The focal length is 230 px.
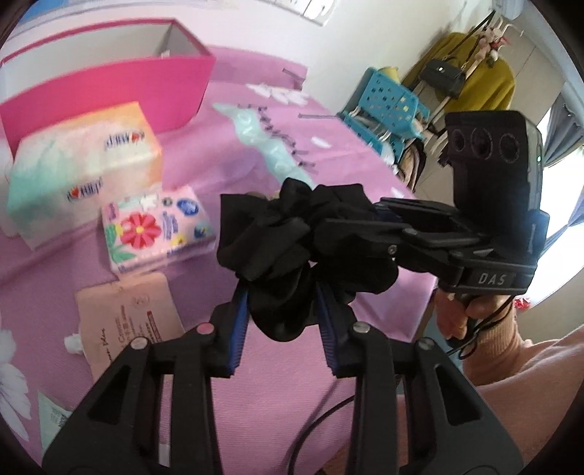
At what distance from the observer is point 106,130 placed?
11.0 cm

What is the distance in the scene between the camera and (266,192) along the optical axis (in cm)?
22.2

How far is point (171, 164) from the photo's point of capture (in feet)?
0.611

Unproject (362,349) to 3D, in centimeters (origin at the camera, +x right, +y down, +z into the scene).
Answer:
(2.7, 4.0, 6.5)

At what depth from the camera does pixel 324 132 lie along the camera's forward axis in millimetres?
359

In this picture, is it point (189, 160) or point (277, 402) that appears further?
point (189, 160)

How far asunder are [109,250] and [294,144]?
256 millimetres

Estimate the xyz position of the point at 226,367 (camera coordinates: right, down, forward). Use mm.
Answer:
(-19, 44, 62)

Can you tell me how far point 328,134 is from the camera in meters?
0.363

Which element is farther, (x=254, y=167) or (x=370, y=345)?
(x=254, y=167)

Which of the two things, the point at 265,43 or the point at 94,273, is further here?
the point at 265,43

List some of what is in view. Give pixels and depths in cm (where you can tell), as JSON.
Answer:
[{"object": "blue crate", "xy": [391, 106], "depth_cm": 62.2}, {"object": "flowered tissue pack", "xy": [153, 227], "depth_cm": 12.4}, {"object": "tissue box", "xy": [84, 164]}, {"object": "open pink box", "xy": [110, 84]}, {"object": "black ruffled scrunchie", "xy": [292, 234], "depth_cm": 10.0}, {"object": "pink bedspread", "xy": [277, 365], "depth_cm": 13.5}]

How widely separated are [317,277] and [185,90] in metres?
0.208

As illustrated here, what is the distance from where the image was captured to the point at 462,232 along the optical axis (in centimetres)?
9.7

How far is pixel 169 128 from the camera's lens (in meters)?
0.207

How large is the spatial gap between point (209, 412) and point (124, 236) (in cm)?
11.2

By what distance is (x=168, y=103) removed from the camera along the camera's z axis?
0.175 meters

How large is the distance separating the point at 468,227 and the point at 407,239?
0.157 ft
